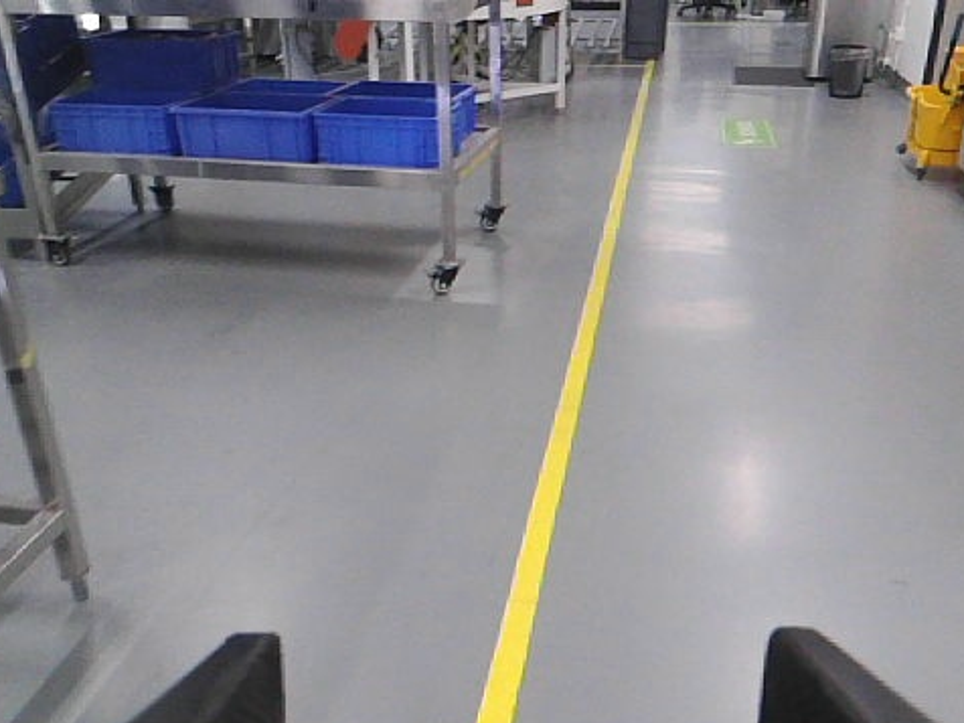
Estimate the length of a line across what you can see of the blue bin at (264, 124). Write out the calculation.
Physical size ~ 46.8 cm
Opposite edges: (176, 121), (312, 127)
Apparent size = sqrt((312 - 176)**2 + (127 - 121)**2) = 136 px
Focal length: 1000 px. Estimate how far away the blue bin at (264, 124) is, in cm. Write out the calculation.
Depth = focal length * physical size / apparent size = 1000 * 46.8 / 136 = 344.1 cm
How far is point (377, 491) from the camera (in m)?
2.20
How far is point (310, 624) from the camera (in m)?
1.80
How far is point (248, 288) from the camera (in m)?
3.35
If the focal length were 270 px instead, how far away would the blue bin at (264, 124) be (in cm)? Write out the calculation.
Depth = focal length * physical size / apparent size = 270 * 46.8 / 136 = 92.9 cm
